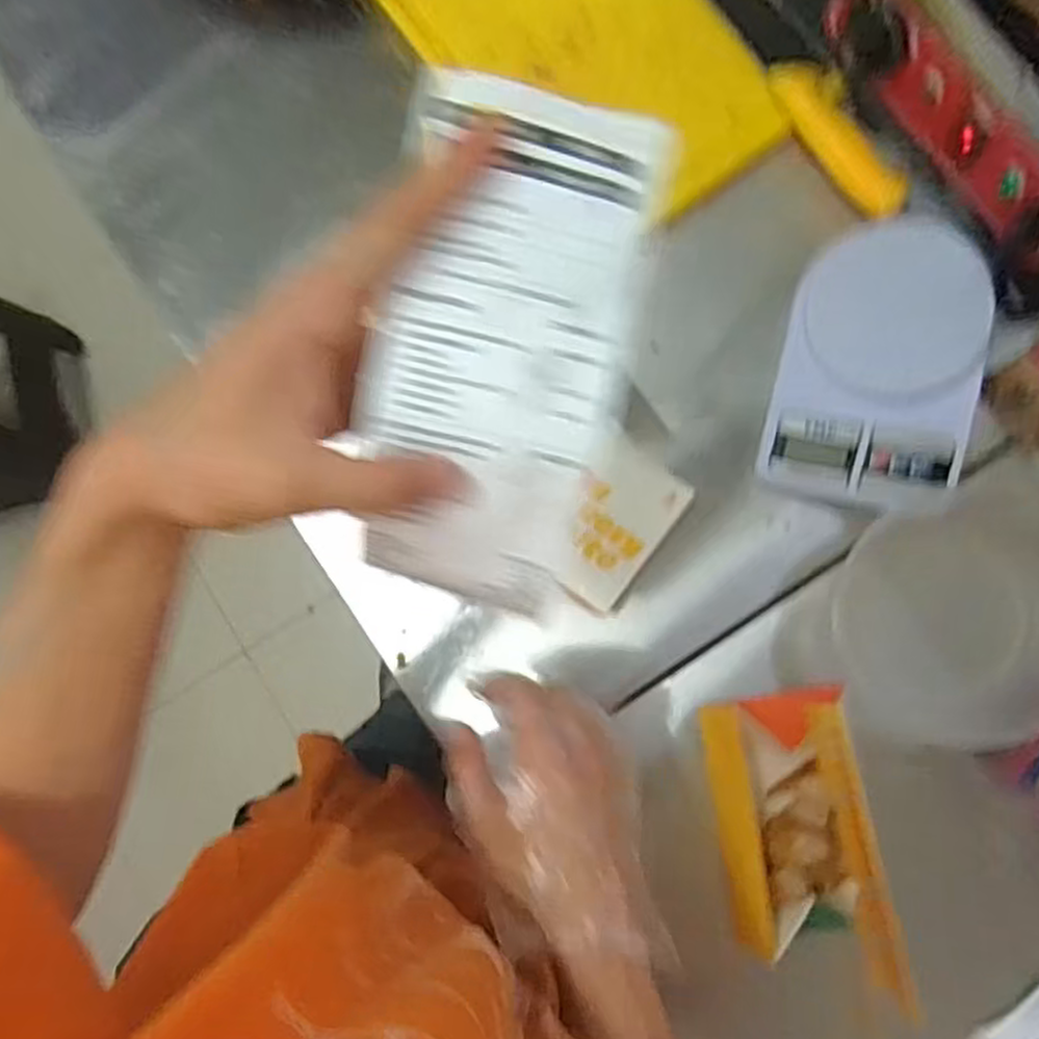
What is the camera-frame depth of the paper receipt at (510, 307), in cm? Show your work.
Edge pixels: (550, 93), (445, 593)
True size across the line of sight ≈ 17.9 cm
Apparent size = √((550 − 445)² + (593 − 93)²) = 511 px
Focal length ≈ 790 px
Depth = focal length × true size ÷ apparent size = 790 × 17.9 ÷ 511 = 27.7 cm
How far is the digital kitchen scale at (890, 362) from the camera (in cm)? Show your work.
Edge pixels: (916, 215), (849, 507)
True size across the line of sight ≈ 21.0 cm
Apparent size = √((916 − 849)² + (507 − 215)²) = 300 px
Depth = focal length × true size ÷ apparent size = 790 × 21.0 ÷ 300 = 55.3 cm
